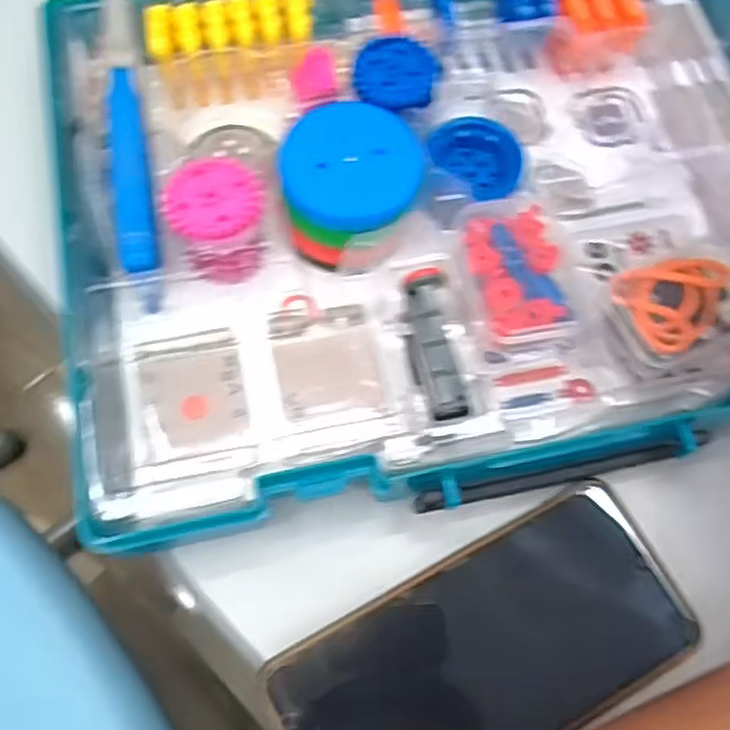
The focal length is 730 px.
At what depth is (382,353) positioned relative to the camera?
12.52 inches

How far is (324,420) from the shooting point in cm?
30.5

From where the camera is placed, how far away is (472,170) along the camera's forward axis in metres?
0.349

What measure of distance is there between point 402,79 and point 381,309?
0.104 meters

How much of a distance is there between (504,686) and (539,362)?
345mm

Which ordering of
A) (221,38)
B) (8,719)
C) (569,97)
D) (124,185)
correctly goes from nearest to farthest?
(124,185)
(221,38)
(569,97)
(8,719)

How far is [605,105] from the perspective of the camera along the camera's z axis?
14.80 inches

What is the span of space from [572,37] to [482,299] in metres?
0.147

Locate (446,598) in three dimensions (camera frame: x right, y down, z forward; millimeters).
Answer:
(66, 188, 584)

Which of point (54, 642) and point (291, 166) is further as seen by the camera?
point (54, 642)

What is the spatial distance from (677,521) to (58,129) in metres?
0.311

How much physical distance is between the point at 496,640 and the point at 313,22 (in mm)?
459

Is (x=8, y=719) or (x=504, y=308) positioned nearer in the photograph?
(x=504, y=308)

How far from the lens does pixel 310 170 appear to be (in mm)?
308

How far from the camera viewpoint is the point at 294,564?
302 mm

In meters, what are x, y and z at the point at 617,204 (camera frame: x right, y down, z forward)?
(0.124, -0.079, 0.357)

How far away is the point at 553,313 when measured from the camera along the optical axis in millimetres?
302

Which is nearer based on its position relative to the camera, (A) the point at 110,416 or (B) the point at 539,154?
(A) the point at 110,416

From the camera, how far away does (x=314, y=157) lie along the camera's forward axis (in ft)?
1.014

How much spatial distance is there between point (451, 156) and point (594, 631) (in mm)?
386

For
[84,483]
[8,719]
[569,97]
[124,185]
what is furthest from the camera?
[8,719]

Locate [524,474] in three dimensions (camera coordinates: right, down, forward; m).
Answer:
(0.063, 0.043, 0.287)

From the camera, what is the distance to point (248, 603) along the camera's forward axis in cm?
29.3
